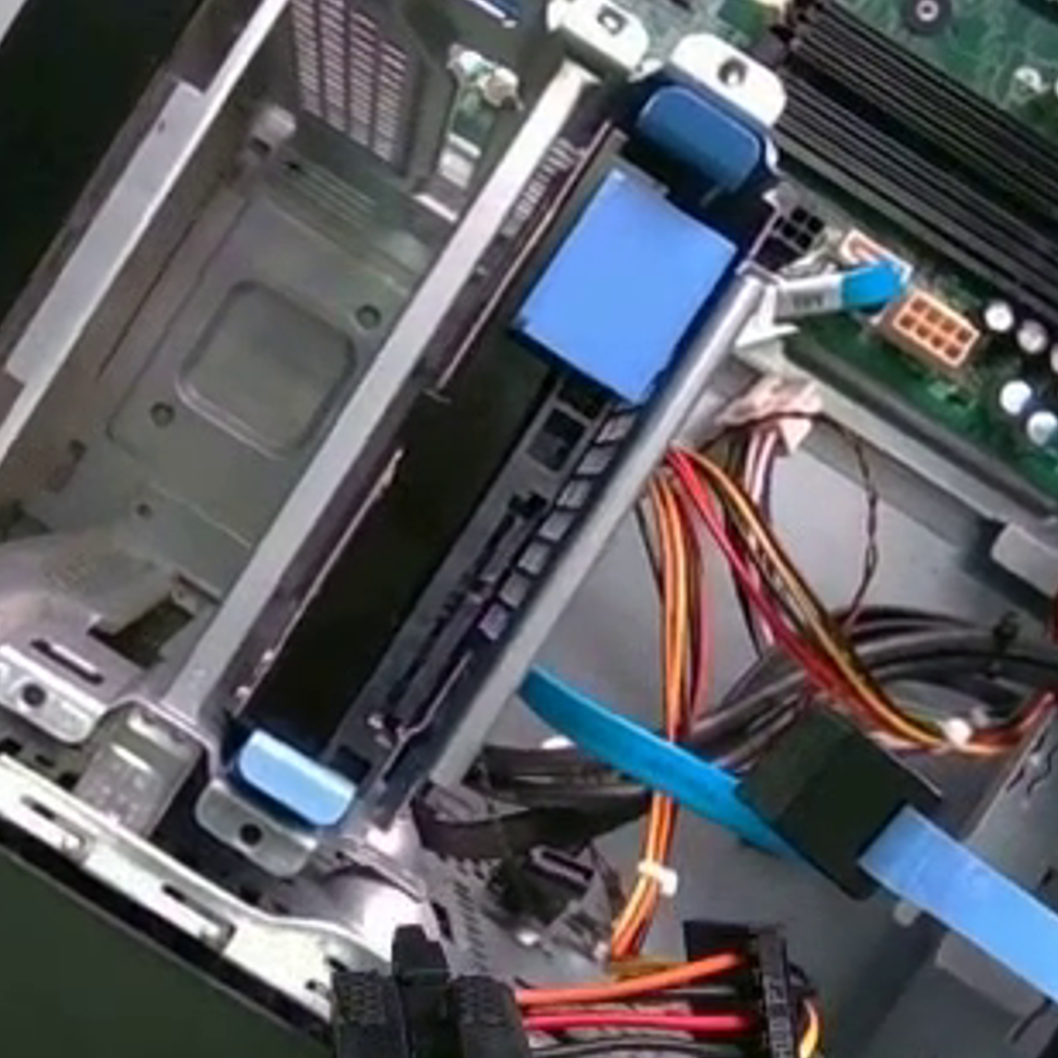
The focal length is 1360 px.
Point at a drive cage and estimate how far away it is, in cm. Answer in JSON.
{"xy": [235, 358], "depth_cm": 34.8}
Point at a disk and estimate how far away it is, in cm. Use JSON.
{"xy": [424, 585], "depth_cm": 19.6}
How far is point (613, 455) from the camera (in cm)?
20.2
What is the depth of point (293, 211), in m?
0.346
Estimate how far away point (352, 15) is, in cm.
24.0
